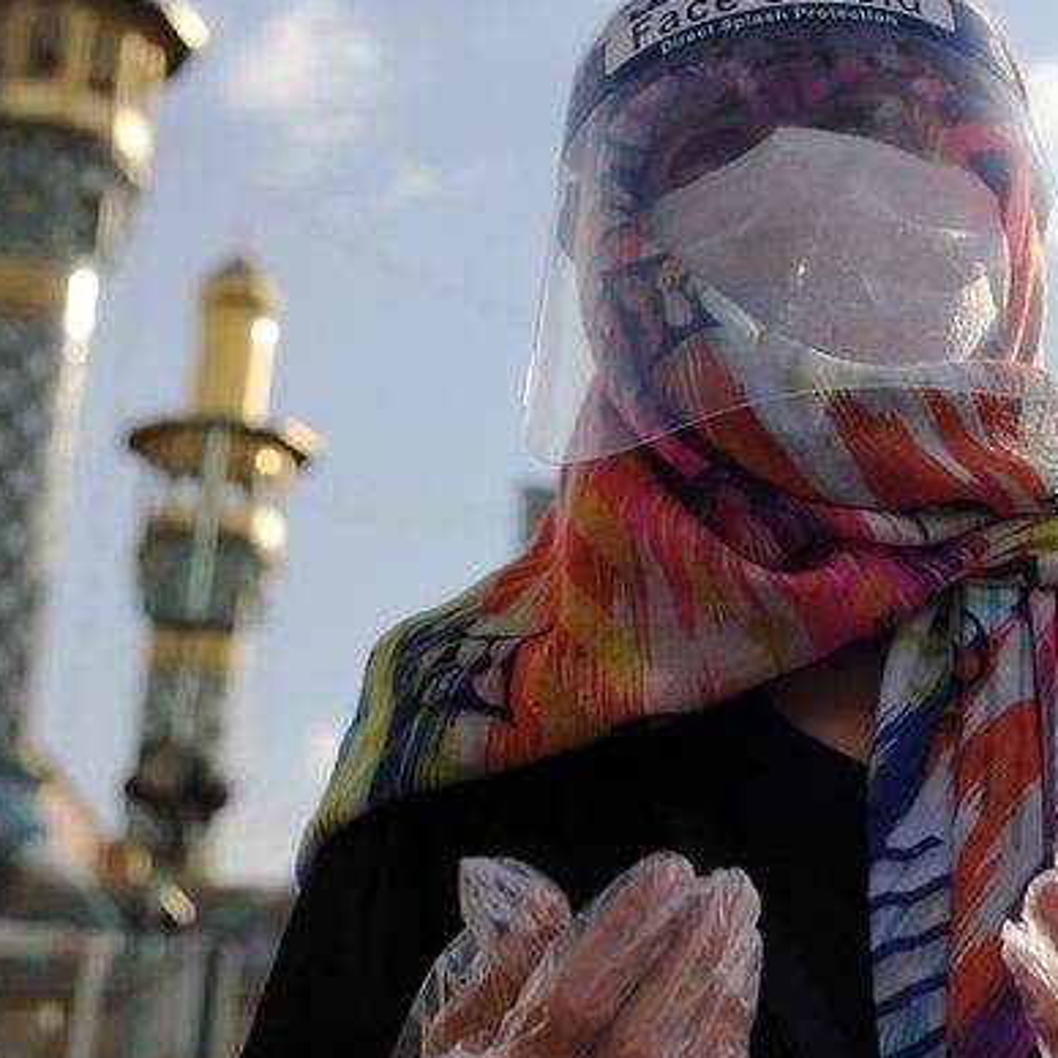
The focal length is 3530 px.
what is distance of the white face mask at (846,246) to the camera 1.53 m
What's the distance from my viewpoint to the black coat at (808,991)? 1.35 m
What's the as-the-crow-flies distance from the white face mask at (846,246) to the woman at (846,696)? 0.20 m
